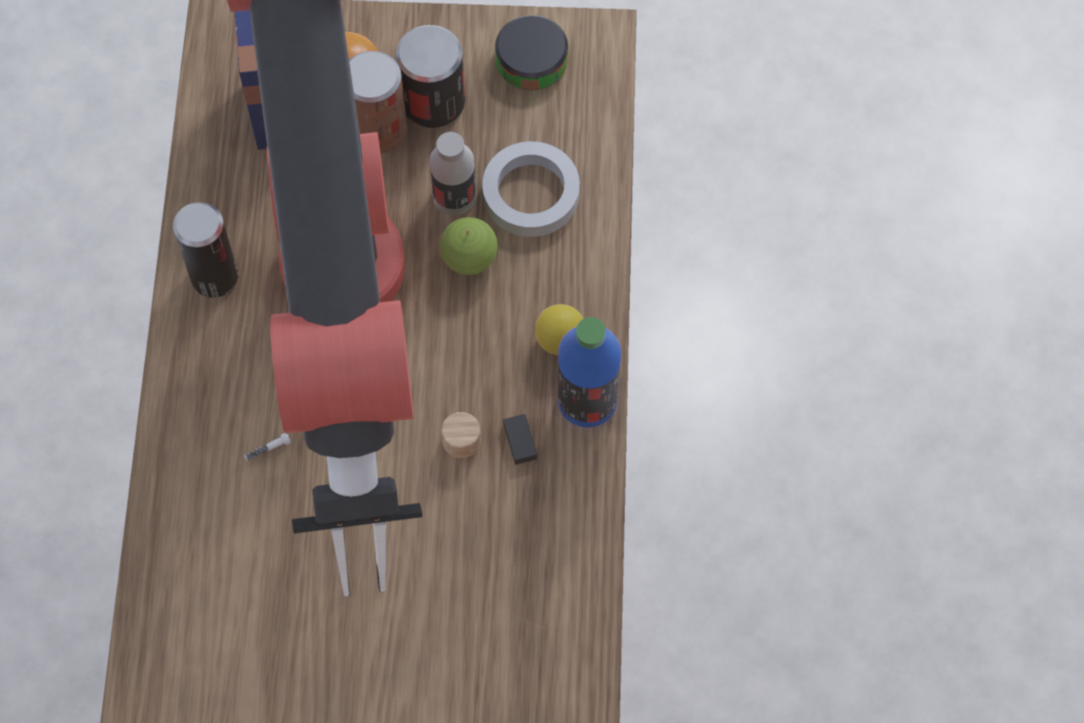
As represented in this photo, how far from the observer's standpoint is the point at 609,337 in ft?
7.285

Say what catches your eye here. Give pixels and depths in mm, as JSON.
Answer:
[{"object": "bottle", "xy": [589, 373], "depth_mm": 2217}]

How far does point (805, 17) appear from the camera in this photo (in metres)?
3.395

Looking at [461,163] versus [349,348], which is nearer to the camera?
[349,348]

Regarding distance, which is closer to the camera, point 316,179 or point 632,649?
point 316,179

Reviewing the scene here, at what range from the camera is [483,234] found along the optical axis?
237.3cm

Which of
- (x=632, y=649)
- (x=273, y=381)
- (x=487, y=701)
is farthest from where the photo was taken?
(x=632, y=649)

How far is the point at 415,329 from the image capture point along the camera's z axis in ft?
7.829

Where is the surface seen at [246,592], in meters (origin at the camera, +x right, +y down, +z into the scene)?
(-0.311, 0.242, 2.264)

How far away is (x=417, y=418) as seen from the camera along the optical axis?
2344 mm

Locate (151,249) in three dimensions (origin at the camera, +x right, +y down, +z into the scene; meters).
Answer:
(-0.585, -0.168, 3.230)

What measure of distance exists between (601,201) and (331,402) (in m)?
0.673

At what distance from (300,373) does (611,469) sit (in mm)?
554

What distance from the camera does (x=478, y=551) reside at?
228.2 centimetres

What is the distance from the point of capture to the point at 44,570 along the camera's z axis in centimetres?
302.7

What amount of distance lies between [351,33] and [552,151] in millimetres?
269

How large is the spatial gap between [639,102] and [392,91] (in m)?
1.018

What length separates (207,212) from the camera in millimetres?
2294
